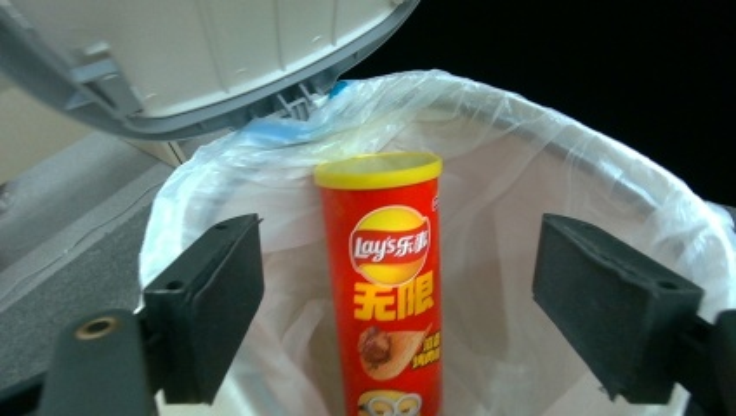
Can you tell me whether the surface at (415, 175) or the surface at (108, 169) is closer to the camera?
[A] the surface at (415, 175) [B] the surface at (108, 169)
[A] the surface at (415, 175)
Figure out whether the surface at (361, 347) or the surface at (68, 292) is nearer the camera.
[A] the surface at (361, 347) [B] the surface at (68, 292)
[A] the surface at (361, 347)
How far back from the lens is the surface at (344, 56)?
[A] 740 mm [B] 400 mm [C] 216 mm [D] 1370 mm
[C] 216 mm
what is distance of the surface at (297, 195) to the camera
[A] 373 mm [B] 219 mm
[B] 219 mm
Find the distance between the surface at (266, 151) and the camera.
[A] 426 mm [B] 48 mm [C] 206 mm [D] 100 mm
[C] 206 mm
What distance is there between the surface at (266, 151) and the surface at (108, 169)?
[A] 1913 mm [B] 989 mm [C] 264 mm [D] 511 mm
[A] 1913 mm
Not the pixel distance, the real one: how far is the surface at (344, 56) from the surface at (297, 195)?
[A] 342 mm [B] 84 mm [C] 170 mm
[B] 84 mm
